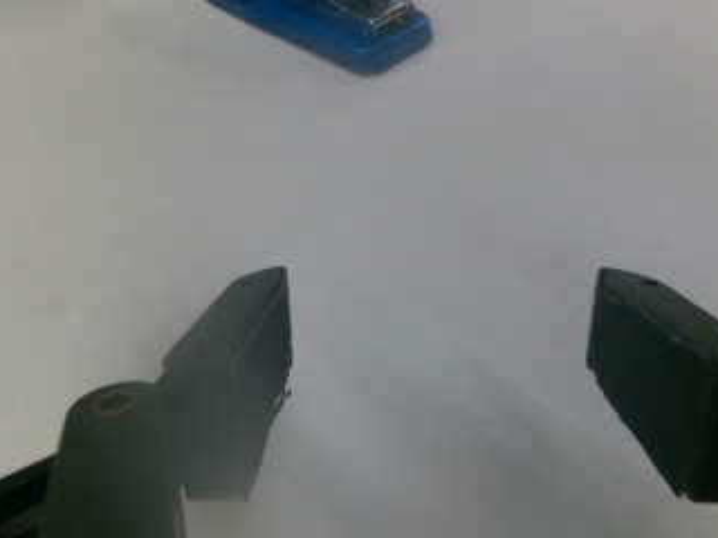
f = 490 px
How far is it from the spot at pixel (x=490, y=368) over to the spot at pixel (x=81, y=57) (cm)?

24.6cm

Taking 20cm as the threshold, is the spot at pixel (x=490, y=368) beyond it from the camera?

No

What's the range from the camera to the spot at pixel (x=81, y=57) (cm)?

24.9cm

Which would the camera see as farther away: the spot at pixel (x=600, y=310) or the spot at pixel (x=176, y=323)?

The spot at pixel (x=176, y=323)

